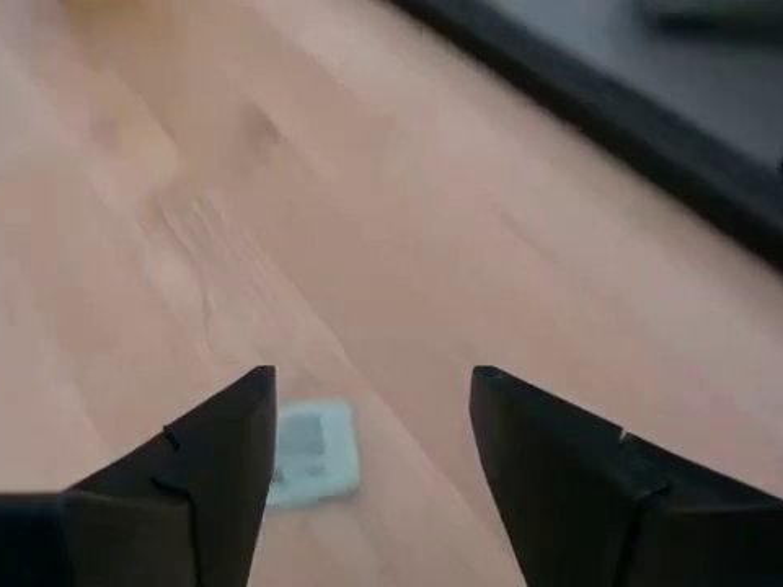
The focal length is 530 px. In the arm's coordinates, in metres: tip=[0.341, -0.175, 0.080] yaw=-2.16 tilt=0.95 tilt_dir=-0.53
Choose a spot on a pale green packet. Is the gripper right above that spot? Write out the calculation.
Pale green packet: pixel (315, 473)
Spot straight below the gripper: (372, 482)
Offset right in the image ≈ -0.019 m
Offset up in the image ≈ 0.003 m
Image right, in the arm's axes = (cos(yaw), sin(yaw)) = (cos(-2.16), sin(-2.16)) = (-0.556, -0.831)
Image up, in the arm's axes = (-sin(yaw), cos(yaw)) = (0.831, -0.556)
Move = offset right · image right + offset up · image up = -0.019 · (-0.556, -0.831) + 0.003 · (0.831, -0.556) = (0.013, 0.014) m
New position = tip + move = (0.341, -0.175) + (0.013, 0.014) = (0.354, -0.161) m
Length of the move = √(0.013² + 0.014²) = 0.019 m
Lined up (within 0.02 m)? 0.019 < 0.02, so yes
